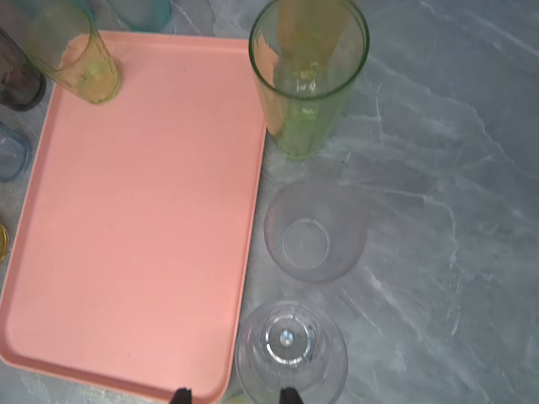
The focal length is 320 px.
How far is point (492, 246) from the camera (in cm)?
31.7
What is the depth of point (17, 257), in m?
0.371
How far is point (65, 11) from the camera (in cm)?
33.3
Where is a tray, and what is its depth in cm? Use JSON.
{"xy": [120, 301], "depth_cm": 35.2}
